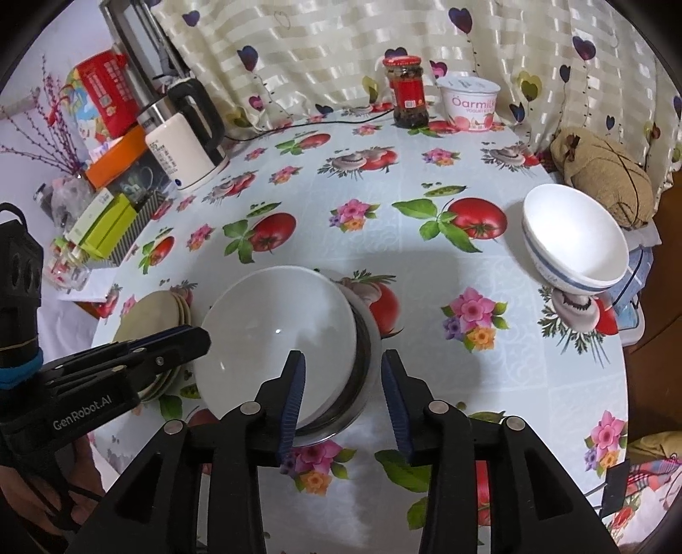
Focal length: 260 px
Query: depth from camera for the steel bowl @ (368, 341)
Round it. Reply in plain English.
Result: Seen from the camera, the steel bowl @ (368, 341) lies at a depth of 16 cm.
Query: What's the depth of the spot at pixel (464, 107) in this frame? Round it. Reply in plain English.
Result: The range from the camera to the spot at pixel (464, 107) is 31 cm.
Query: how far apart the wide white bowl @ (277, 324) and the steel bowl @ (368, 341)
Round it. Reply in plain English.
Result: The real-world distance between the wide white bowl @ (277, 324) and the steel bowl @ (368, 341) is approximately 7 cm.
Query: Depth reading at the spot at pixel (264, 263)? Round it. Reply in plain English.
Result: The depth of the spot at pixel (264, 263) is 29 cm.
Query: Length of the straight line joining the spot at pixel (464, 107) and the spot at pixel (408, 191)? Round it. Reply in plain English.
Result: The distance from the spot at pixel (464, 107) to the spot at pixel (408, 191) is 22 cm.
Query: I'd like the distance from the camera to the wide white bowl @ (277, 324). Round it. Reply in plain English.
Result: The wide white bowl @ (277, 324) is at a depth of 18 cm.
